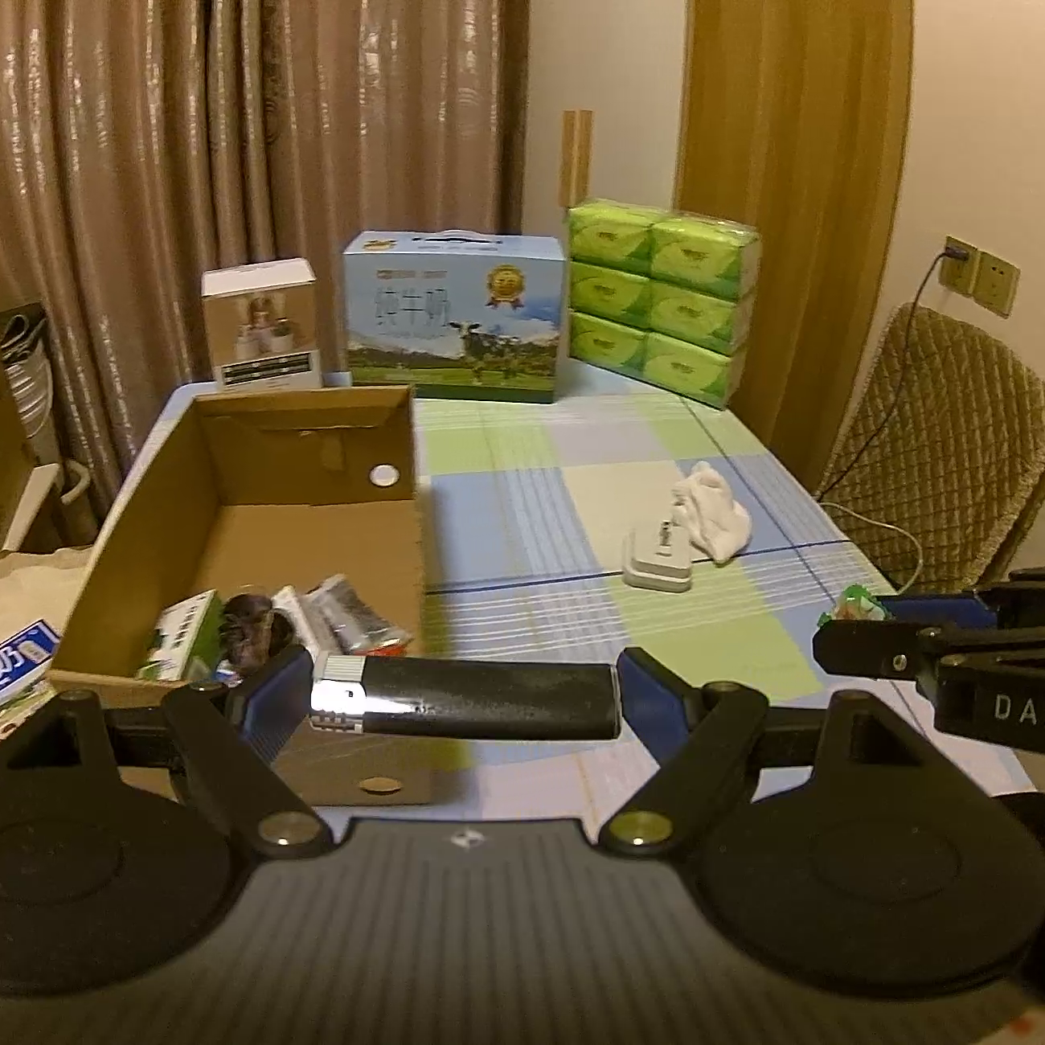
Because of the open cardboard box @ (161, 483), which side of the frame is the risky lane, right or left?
Left.
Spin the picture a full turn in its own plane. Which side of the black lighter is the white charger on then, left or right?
Right.
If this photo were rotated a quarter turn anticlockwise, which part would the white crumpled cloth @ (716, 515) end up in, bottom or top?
Top.
